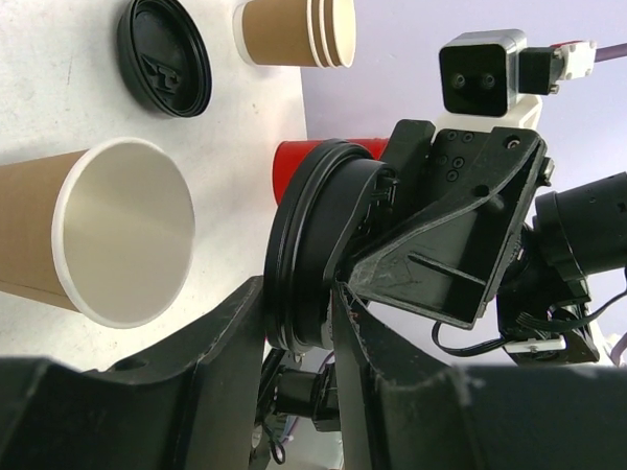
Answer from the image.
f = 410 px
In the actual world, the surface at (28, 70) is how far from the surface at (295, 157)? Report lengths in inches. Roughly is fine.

14 in

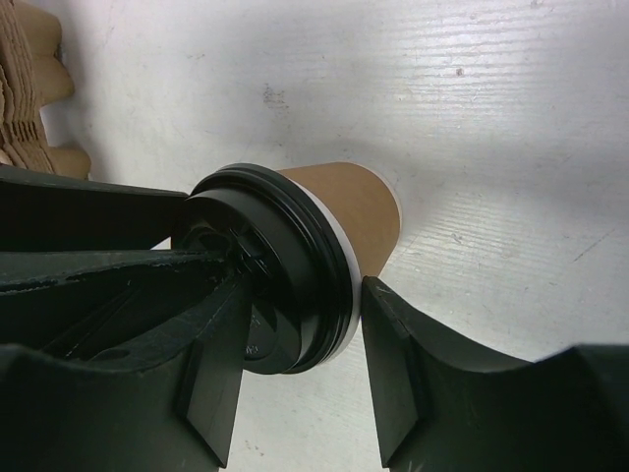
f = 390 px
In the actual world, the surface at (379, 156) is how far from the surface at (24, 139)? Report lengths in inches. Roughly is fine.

11 in

